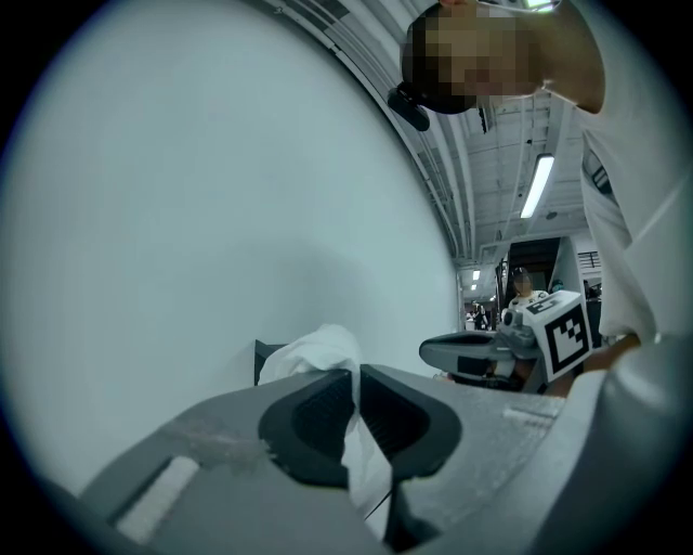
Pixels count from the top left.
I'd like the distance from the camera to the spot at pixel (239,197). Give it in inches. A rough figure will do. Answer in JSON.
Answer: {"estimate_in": 9}
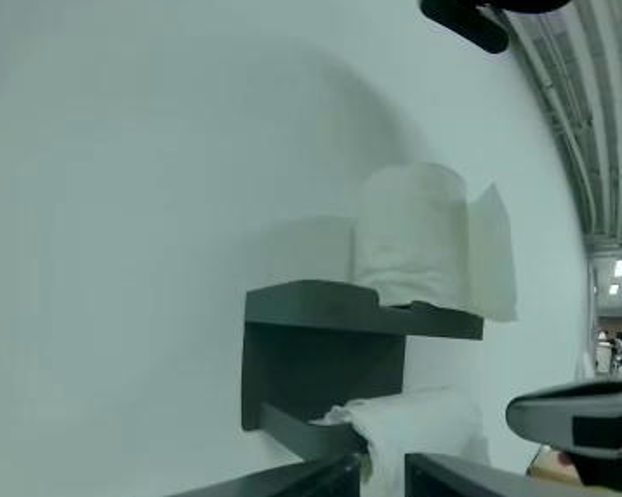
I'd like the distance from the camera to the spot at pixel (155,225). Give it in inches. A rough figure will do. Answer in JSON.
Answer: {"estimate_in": 6}
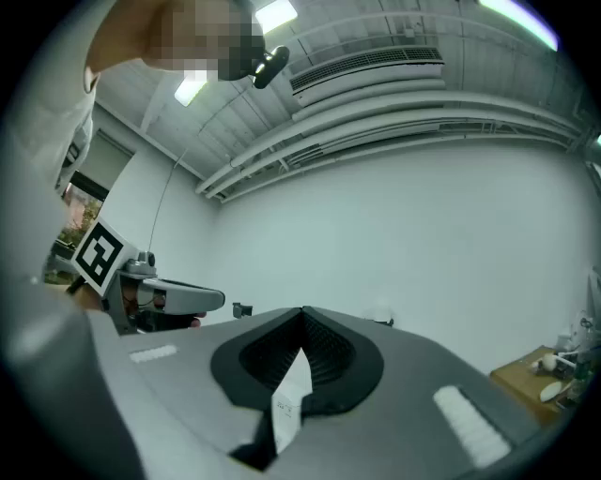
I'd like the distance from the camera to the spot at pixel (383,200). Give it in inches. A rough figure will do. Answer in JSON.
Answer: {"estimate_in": 39}
